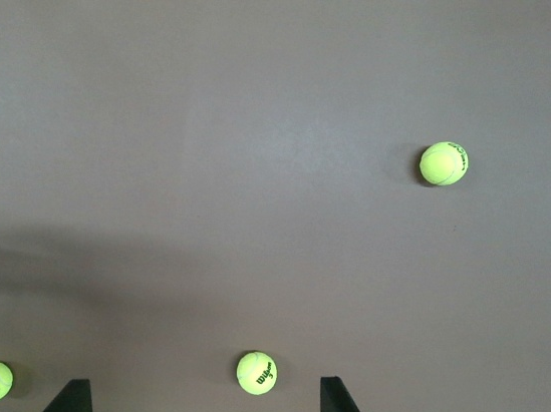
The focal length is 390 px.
[request] Is the breadth of the ball @ (x=257, y=368) smaller than 5 cm? Reply YES or NO.
[reply] NO
[request] Give me the range from the camera to the ball @ (x=257, y=368).
[reply] 64.0 cm
